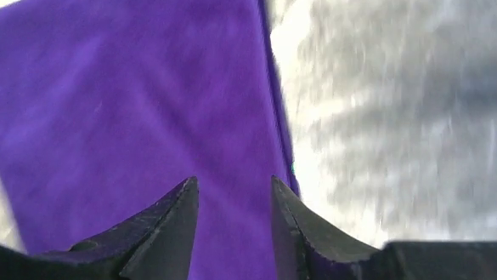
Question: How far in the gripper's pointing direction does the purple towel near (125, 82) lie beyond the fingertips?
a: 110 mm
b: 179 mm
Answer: a

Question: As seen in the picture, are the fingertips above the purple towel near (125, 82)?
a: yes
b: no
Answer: b

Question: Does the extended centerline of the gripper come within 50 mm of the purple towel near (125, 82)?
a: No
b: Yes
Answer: a

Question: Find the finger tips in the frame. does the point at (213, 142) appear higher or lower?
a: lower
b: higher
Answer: b

